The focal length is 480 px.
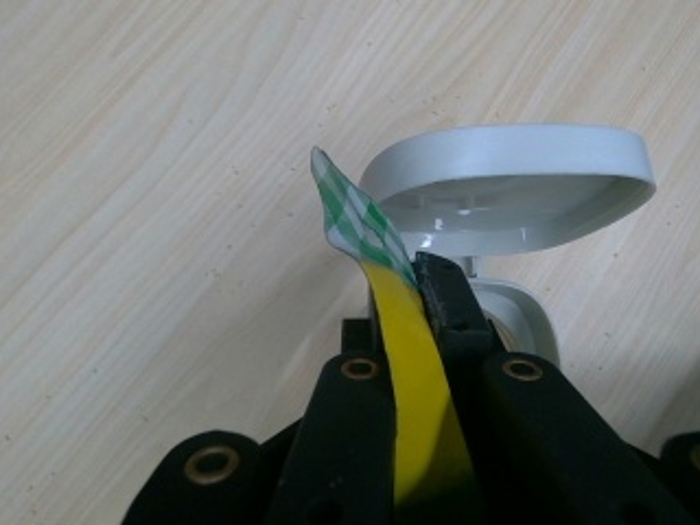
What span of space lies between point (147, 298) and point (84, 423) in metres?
0.072

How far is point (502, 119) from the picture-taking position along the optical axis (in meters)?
0.293

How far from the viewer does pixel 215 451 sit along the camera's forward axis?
0.200 feet

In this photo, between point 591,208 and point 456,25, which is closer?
point 591,208

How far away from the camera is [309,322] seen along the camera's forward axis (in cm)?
26.8

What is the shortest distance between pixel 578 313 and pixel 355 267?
13.6 cm

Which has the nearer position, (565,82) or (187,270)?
(187,270)

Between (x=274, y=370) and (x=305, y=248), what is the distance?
0.070m

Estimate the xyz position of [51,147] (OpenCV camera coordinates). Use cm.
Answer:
(-17.0, -6.5, 27.6)

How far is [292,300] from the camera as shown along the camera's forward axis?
0.883 feet

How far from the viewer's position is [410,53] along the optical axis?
0.296m

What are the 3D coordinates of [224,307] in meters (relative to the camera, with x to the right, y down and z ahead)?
(-0.069, 0.025, 0.267)

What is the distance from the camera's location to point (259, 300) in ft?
0.880

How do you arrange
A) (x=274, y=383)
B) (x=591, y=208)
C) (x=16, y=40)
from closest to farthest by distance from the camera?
(x=591, y=208) → (x=274, y=383) → (x=16, y=40)

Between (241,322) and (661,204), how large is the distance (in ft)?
0.876

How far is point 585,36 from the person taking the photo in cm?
30.4

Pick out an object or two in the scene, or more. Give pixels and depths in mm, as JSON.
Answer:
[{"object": "yellow strip", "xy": [421, 383], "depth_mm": 71}]

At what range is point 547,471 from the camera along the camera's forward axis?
5.2cm
